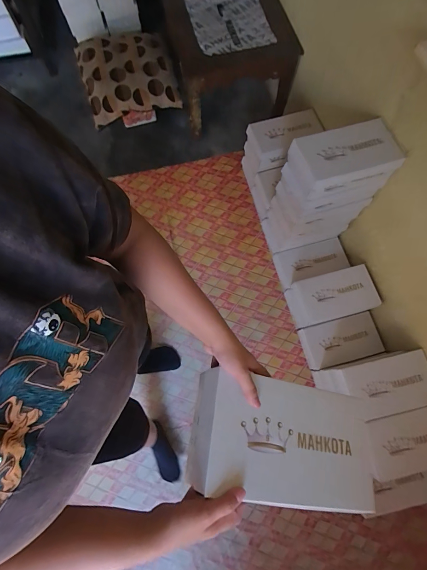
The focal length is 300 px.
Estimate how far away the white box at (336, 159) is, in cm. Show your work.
Edges: (284, 168), (395, 140)
Real size: about 35.5 cm
Size in the image = sqrt((395 - 284)^2 + (168 - 140)^2) = 114 px
Depth = focal length * real size / size in the image = 300 * 35.5 / 114 = 93.4 cm
